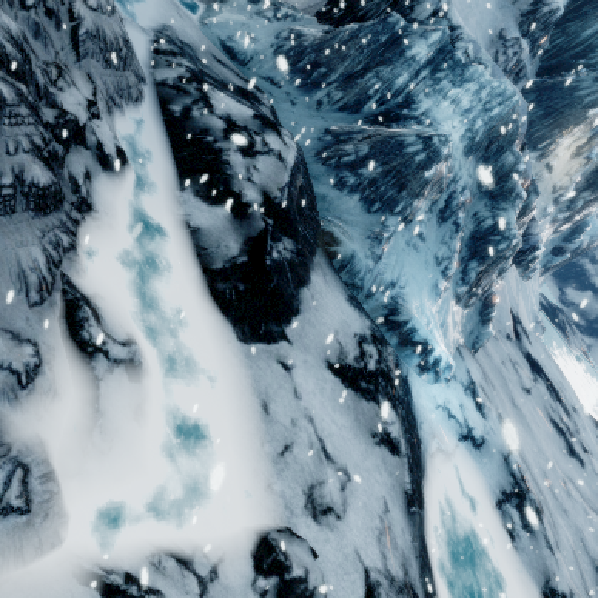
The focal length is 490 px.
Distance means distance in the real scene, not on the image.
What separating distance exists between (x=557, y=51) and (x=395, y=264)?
835 inches

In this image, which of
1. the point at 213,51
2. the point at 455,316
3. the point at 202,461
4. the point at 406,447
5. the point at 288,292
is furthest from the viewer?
the point at 455,316

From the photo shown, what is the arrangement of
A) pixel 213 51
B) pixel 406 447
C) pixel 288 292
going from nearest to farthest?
pixel 288 292, pixel 406 447, pixel 213 51

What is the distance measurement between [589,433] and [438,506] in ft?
65.3

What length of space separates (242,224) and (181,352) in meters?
2.69

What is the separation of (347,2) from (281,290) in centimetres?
1086

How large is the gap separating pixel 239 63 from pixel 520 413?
14699 mm

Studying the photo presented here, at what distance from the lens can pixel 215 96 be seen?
9628 millimetres

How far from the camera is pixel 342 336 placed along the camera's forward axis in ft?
30.3

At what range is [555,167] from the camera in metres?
27.7

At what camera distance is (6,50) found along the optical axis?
193 inches

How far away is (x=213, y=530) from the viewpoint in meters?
5.75

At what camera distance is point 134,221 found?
7240 mm

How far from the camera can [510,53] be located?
22999 mm

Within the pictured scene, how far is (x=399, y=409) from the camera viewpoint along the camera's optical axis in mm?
9775

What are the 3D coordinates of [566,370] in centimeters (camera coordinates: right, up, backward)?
(1808, -480, -3694)

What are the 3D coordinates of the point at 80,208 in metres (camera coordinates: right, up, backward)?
(-2.84, 1.17, -6.03)

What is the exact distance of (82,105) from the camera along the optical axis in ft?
21.5

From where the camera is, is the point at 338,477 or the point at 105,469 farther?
the point at 338,477

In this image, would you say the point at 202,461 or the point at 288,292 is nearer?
the point at 202,461

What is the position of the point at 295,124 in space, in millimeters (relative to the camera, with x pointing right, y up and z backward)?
(-159, 4732, -13144)

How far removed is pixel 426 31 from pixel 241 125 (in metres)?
7.90

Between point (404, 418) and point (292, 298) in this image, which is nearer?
point (292, 298)
